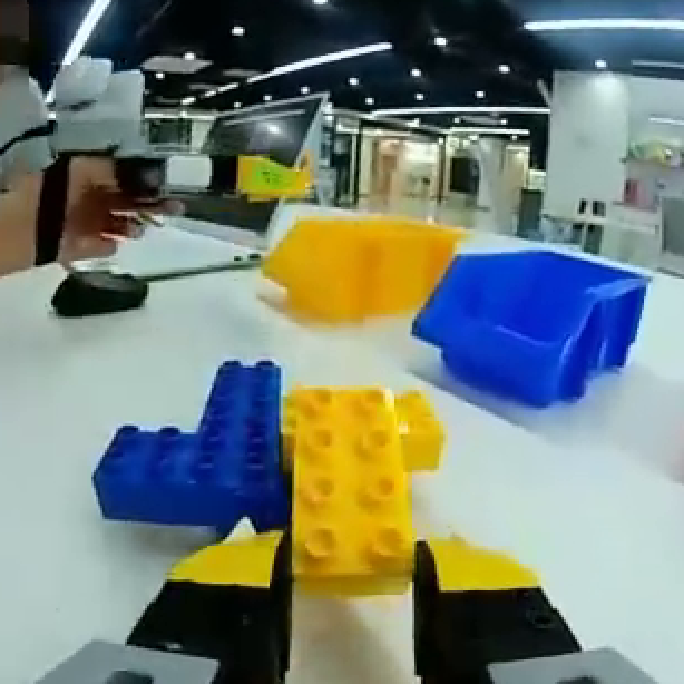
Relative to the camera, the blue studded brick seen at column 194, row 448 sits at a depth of 0.16m.
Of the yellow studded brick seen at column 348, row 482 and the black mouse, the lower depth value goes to the yellow studded brick.
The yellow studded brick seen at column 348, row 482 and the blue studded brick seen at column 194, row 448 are 0.07m apart.
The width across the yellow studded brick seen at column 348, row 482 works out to 0.03m.
